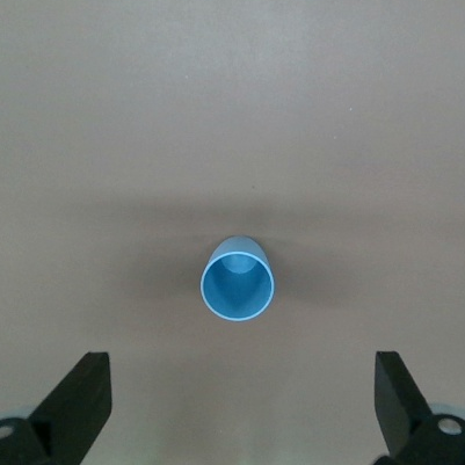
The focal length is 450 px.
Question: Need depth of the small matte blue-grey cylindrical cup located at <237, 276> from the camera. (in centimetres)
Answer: 57.3 centimetres

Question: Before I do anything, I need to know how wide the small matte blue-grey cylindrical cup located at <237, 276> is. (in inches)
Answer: 3.3 inches

